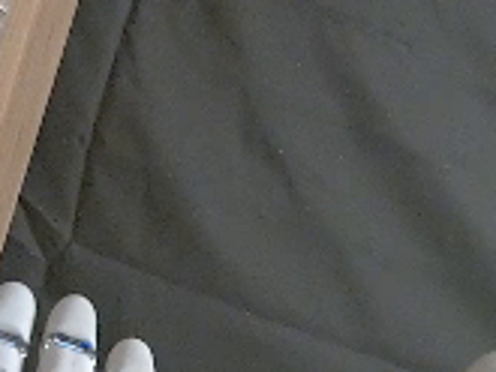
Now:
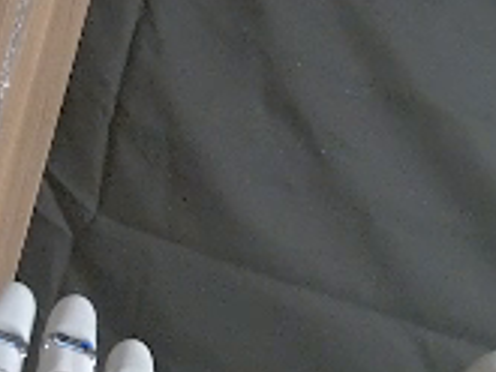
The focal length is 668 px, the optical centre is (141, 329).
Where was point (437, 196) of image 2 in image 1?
[410, 235]
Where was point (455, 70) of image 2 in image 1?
[430, 112]
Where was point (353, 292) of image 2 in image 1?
[325, 328]
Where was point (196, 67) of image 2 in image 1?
[175, 99]
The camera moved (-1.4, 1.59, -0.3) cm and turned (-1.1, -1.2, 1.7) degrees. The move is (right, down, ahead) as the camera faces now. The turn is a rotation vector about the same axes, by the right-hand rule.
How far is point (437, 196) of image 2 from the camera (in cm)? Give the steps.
In image 1: (410, 235)
Lens distortion: small, but non-square pixels can throw off triangulation
Depth by eye ≈ 70.3 cm
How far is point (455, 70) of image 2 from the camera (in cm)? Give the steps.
In image 1: (430, 112)
Lens distortion: small, but non-square pixels can throw off triangulation
Depth by eye ≈ 69.4 cm
